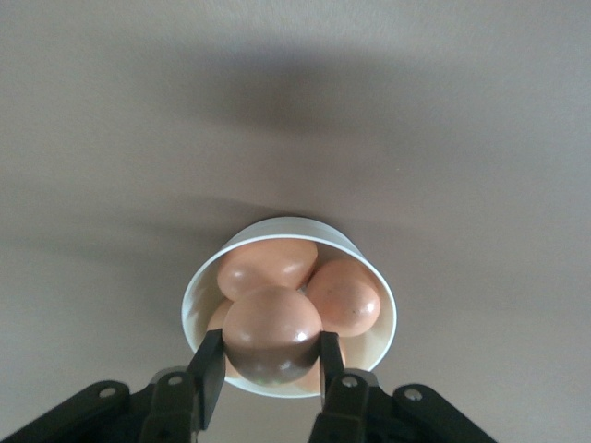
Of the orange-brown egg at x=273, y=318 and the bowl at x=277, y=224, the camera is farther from the bowl.
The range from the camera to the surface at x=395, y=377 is 0.276 m.
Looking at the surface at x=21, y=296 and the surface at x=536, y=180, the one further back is the surface at x=21, y=296.
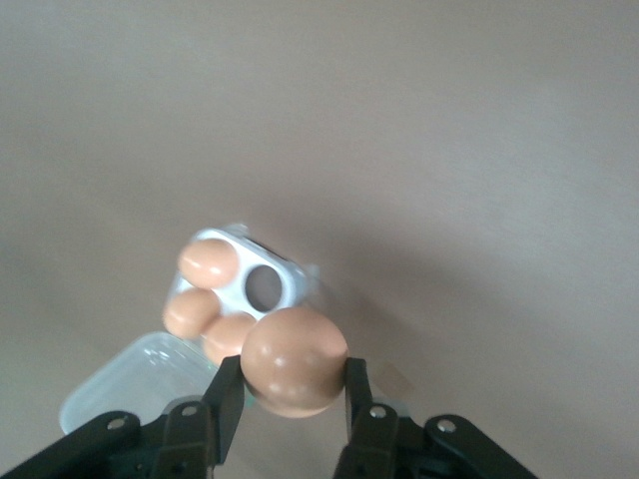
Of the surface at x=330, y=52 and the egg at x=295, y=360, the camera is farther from the surface at x=330, y=52.
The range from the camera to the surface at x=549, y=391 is 0.278 m.
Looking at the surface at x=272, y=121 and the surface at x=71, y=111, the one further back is the surface at x=71, y=111.
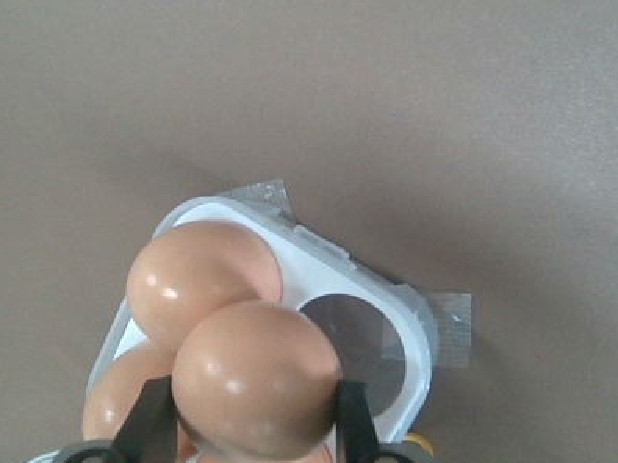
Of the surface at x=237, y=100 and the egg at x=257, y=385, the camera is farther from the surface at x=237, y=100.
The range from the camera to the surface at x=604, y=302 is 0.193 m.
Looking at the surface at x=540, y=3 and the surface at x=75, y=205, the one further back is the surface at x=75, y=205.
